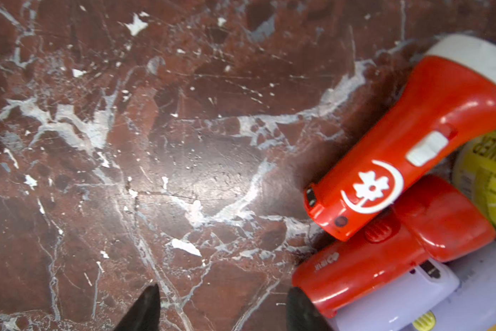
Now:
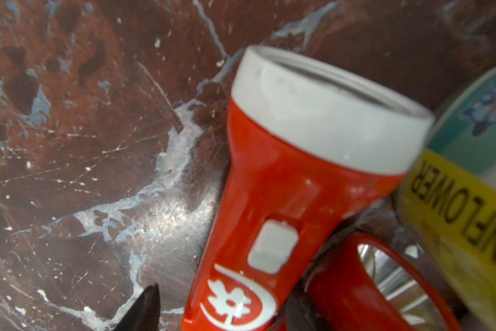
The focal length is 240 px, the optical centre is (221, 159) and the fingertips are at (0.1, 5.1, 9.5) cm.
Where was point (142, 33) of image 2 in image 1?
[361, 7]
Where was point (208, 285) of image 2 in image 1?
[358, 175]
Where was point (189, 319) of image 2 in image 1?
[322, 204]
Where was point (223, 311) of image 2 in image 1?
[361, 195]
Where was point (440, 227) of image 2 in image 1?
[495, 167]
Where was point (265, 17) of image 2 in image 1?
[434, 25]
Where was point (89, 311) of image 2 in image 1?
[197, 206]
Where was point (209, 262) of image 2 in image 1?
[363, 159]
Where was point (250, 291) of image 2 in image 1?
[392, 179]
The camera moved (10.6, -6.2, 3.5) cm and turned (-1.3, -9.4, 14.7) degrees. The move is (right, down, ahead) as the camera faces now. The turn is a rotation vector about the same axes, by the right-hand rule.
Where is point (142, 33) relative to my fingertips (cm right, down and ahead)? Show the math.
In image 1: (361, 7)
Lens distortion: small
With the camera's turn undone = (361, 7) rotated by (1.3, 9.4, -14.7) degrees = (370, -57)
Parallax in x = 370 - 142 = 228 px
Pixels from centre = 370 - 221 = 149 px
Depth = (focal length · move right - pixels from centre · move ahead) / parallax = (240 · 10.6 - 149 · 3.5) / 228 = (2544 - 521.5) / 228 = 2022.5 / 228 = 8.9 cm
Right of the camera ≈ -2.9 cm
Down from the camera ≈ -4.3 cm
Offset = (right, down, depth) - fingertips = (-2.9, -4.3, 8.9) - (0.1, 5.1, 9.5) = (-3.0, -9.4, -0.6) cm
Between the fingers? no
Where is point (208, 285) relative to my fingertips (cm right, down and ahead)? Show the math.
In image 1: (358, 175)
Lens distortion: small
With the camera's turn undone = (358, 175) rotated by (1.3, 9.4, -14.7) degrees = (415, 126)
Parallax in x = 415 - 208 = 207 px
Pixels from centre = 415 - 221 = 194 px
Depth = (focal length · move right - pixels from centre · move ahead) / parallax = (240 · 10.6 - 194 · 3.5) / 207 = (2544 - 679) / 207 = 1865 / 207 = 9.0 cm
Right of the camera ≈ -0.5 cm
Down from the camera ≈ 4.4 cm
Offset = (right, down, depth) - fingertips = (-0.5, 4.4, 9.0) - (0.1, 5.1, 9.5) = (-0.6, -0.7, -0.5) cm
Between the fingers? yes
